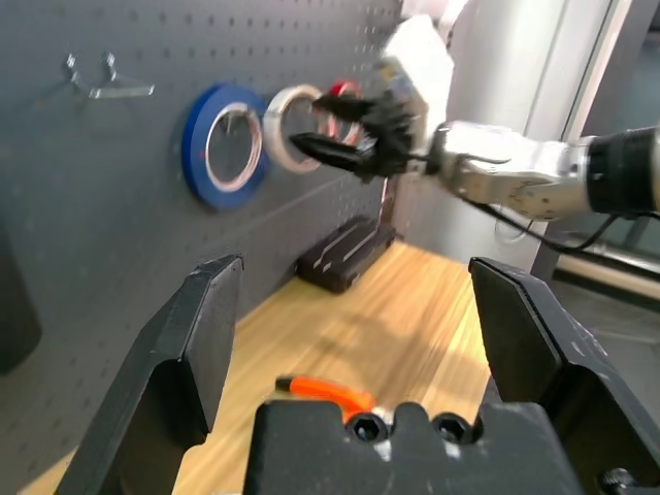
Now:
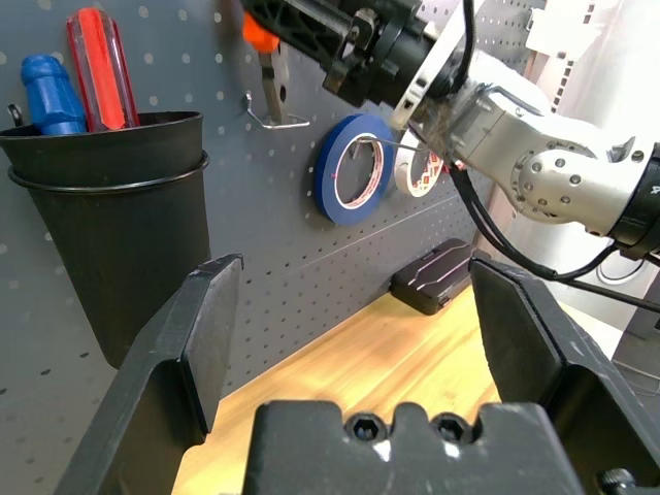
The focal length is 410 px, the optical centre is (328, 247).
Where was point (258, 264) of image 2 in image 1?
[127, 261]
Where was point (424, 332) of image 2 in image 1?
[334, 312]
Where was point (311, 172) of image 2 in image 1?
[178, 151]
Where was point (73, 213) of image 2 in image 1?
out of view
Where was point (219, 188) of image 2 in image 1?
[52, 173]
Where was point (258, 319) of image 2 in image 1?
[140, 323]
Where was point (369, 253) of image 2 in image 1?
[266, 237]
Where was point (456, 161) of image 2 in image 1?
moved
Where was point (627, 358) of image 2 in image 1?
hidden
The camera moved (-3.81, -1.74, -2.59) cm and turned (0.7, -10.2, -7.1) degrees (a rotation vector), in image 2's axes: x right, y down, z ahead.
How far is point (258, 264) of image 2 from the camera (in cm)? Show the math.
In image 1: (127, 261)
Lens distortion: small
Corrected for the turn = (127, 261) rotated by (-0.7, 10.2, 7.1) degrees = (210, 246)
Disparity in x = 210 − 258 = -48 px
Pixels from centre = 210 − 328 = -118 px
Depth = (focal length × move right − pixels from centre × move ahead) / disparity = (410 × (-3.81) − (-118) × (-2.59)) / (-48) = (-1562.1 − 305.62) / (-48) = -1867.72 / (-48) = 38.9 cm
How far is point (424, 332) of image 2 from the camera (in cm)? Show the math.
In image 1: (334, 312)
Lens distortion: small
Corrected for the turn = (334, 312) rotated by (-0.7, 10.2, 7.1) degrees = (399, 323)
Disparity in x = 399 − 424 = -25 px
Pixels from centre = 399 − 328 = 71 px
Depth = (focal length × move right − pixels from centre × move ahead) / disparity = (410 × (-3.81) − 71 × (-2.59)) / (-25) = (-1562.1 − (-183.89)) / (-25) = -1378.21 / (-25) = 55.1 cm
